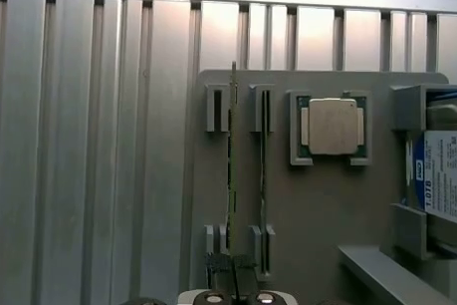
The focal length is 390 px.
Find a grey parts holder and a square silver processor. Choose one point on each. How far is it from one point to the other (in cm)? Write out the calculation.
Grey parts holder: pixel (333, 202), depth ≈ 31.4 cm
Square silver processor: pixel (335, 125), depth ≈ 30.2 cm
Difference across the image ≈ 6.3 cm
Depth difference = 31.4 - 30.2 = 1.2 cm
Straight-line distance = sqrt(difference across the image^2 + depth difference^2) = sqrt(6.3^2 + 1.2^2) = 6.4 cm
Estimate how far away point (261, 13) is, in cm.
32.5
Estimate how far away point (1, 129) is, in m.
0.315
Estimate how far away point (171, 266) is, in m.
0.313
